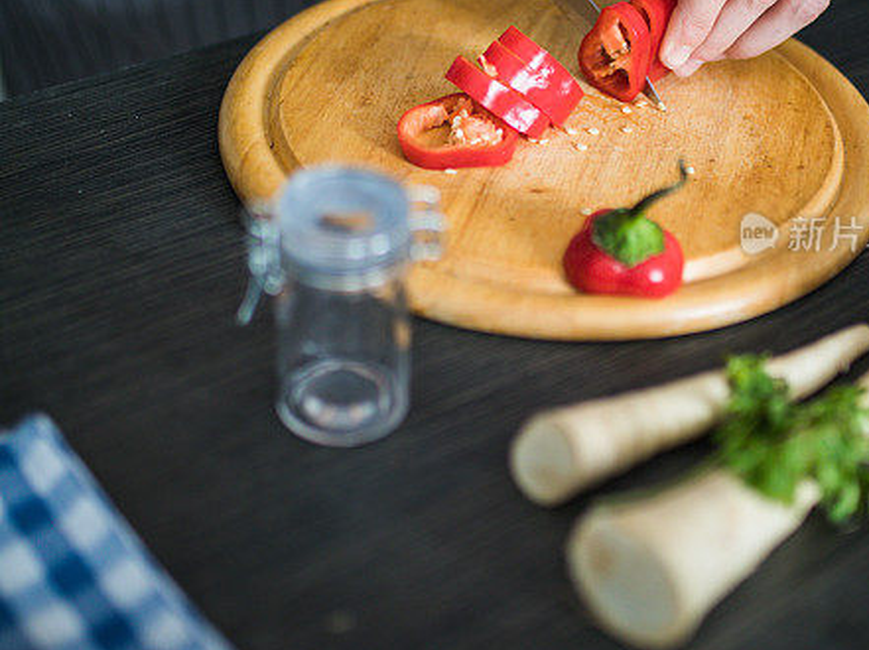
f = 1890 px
Which is nearer in depth, the parsnip near (698, 536) or point (806, 235)?

The parsnip near (698, 536)

camera to the parsley bunch near (816, 448) distance pls

Approx. 755 millimeters

Let me know the depth of the glass jar near (341, 296).

Approx. 868 millimeters

Distance from camera to the jar lid near (343, 221): does it exceed 350 millimeters? Write 1 for yes and 0 for no.

1

What's the range from the camera to point (420, 450)?

Approx. 821 millimeters

Give me the depth of point (438, 649).

Approx. 735 millimeters

How far into the scene is point (97, 603), counting from the camera?

Approx. 732 millimeters

Distance from point (438, 649) to the parsnip near (698, 536)?

Approx. 111 millimeters

